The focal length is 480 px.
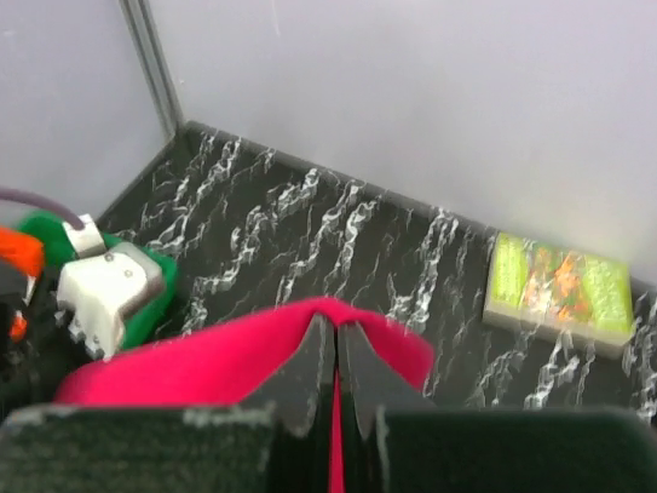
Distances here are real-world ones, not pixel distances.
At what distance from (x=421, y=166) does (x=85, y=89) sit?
514 mm

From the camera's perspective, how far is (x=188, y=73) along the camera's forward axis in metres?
0.807

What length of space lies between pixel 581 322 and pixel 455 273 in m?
0.187

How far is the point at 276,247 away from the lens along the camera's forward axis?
0.743 m

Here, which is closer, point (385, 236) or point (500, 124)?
point (500, 124)

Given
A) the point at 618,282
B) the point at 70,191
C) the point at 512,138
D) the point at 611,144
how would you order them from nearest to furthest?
the point at 611,144
the point at 512,138
the point at 618,282
the point at 70,191

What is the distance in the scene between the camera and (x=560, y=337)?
0.662 meters

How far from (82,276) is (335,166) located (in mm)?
563

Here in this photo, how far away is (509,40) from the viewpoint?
53.4 centimetres

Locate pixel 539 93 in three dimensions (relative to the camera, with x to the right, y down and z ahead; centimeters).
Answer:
(25.4, -18.4, 56.6)

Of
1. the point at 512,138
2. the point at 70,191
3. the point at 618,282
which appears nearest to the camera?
the point at 512,138

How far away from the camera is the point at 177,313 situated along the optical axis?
2.210 feet

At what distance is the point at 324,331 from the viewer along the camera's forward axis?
0.125 meters

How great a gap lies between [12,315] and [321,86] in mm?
544

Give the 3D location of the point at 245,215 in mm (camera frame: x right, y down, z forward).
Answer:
(-136, -51, 778)

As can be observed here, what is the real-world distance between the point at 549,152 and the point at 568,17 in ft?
0.581

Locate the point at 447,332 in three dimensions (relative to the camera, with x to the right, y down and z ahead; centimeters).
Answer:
(16.8, 12.2, 66.4)

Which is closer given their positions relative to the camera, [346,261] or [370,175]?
[346,261]

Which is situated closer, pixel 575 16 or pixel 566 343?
pixel 575 16

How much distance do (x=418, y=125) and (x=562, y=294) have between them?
0.321 meters

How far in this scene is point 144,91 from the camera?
0.818m

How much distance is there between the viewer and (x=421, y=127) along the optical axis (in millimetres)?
683

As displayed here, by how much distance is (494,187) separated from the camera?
708mm
